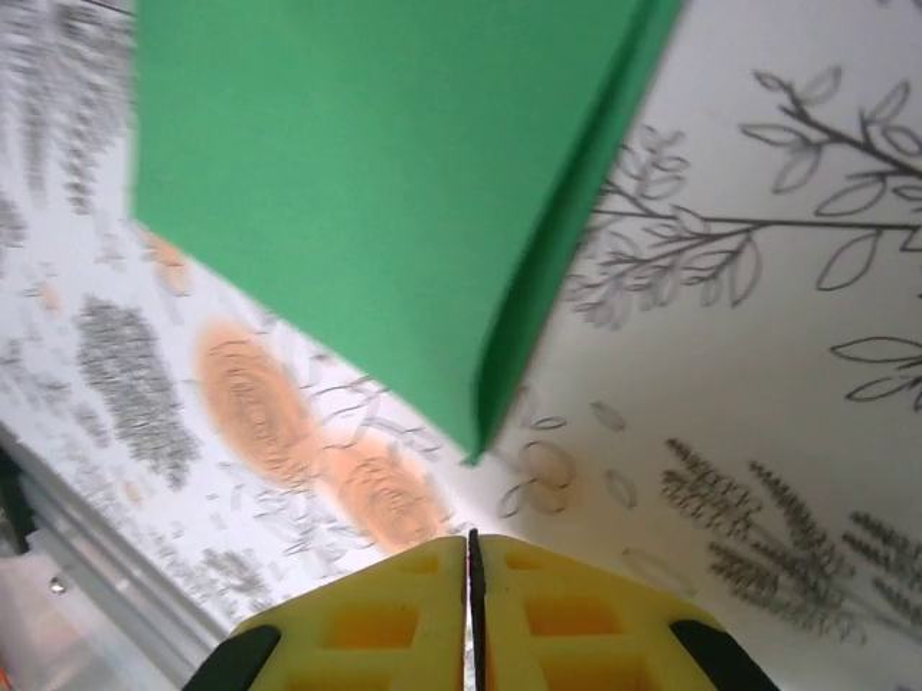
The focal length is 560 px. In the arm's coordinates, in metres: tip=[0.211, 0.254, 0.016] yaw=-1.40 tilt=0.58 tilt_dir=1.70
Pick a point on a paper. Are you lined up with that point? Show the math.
Paper: pixel (362, 187)
Spot straight below the gripper: (500, 525)
Gap right in the image ≈ -0.025 m
Gap up in the image ≈ 0.057 m
Image right, in the arm's axes = (cos(yaw), sin(yaw)) = (cos(-1.40), sin(-1.40)) = (0.170, -0.985)
Image up, in the arm's axes = (-sin(yaw), cos(yaw)) = (0.985, 0.170)
Move = gap right * image right + gap up * image up = -0.025 * (0.170, -0.985) + 0.057 * (0.985, 0.170) = (0.052, 0.034) m
Target = tip + move = (0.211, 0.254) + (0.052, 0.034) = (0.263, 0.288) m
Distance to move = sqrt(0.052^2 + 0.034^2) = 0.062 m
Lined up (within 0.02 m)? 0.062 >= 0.02, so no
